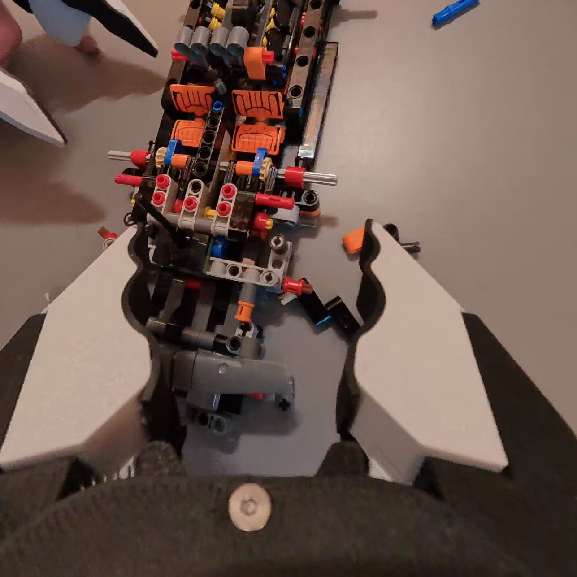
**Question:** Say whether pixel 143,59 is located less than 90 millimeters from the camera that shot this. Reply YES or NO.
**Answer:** NO

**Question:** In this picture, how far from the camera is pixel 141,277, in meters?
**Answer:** It's about 0.10 meters away.

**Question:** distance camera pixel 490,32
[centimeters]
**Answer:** Looks like 18 centimeters.

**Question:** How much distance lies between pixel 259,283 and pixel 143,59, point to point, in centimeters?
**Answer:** It's about 17 centimeters.

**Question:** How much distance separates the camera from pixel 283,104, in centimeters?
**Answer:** Estimated at 16 centimeters.

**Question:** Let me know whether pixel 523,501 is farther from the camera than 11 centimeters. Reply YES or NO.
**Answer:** NO

